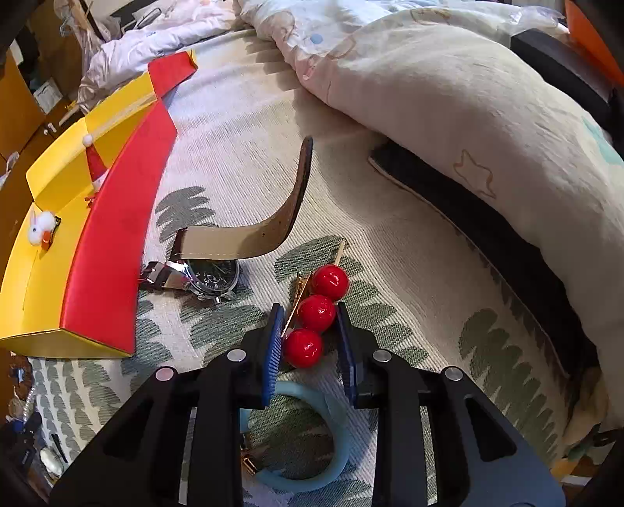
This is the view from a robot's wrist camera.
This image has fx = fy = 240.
| the spot at pixel (189, 121) behind the spot at pixel (206, 237) (depth) (centimetres) | 12.7 |
| 3D distance between the spot at pixel (160, 119) and the spot at pixel (189, 121) (centimetres) | 5.3 |
| distance from camera to the spot at pixel (160, 268) (centimetres) | 14.1 |
